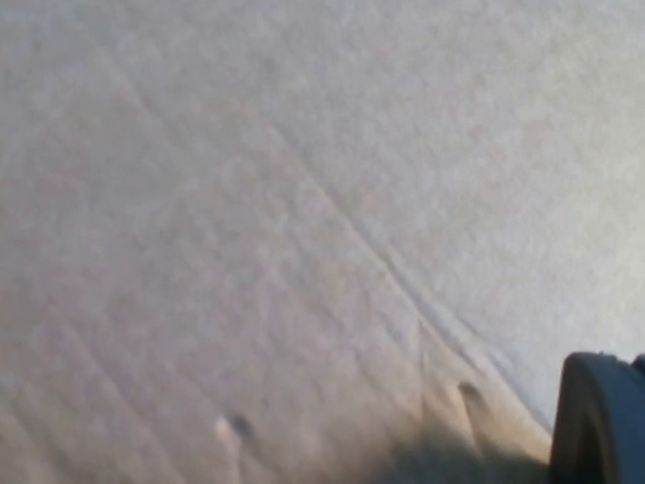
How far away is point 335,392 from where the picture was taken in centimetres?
12.5

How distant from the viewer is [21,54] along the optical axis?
128 mm

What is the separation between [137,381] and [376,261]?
45 millimetres

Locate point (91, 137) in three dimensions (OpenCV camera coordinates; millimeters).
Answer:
(-35, -16, 127)

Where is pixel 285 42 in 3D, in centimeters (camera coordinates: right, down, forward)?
(-0.7, -3.7, 15.3)

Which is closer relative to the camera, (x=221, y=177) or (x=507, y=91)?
(x=221, y=177)

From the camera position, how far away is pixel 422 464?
0.413 feet

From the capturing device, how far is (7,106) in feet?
0.404

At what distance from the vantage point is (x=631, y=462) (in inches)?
3.48

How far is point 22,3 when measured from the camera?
0.434ft

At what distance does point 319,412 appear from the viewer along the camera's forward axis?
0.401 feet

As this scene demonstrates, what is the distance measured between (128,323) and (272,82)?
53mm

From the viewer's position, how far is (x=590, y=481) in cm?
10.2

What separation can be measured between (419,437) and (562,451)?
0.071 ft

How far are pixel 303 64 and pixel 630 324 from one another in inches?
3.01

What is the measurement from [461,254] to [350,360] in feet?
0.102

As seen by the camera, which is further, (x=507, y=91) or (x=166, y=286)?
(x=507, y=91)

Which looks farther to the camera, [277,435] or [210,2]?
[210,2]

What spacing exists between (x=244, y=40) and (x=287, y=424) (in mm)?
69

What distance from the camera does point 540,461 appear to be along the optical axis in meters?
0.130

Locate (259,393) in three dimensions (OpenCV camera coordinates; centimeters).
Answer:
(-0.9, 2.2, 12.0)
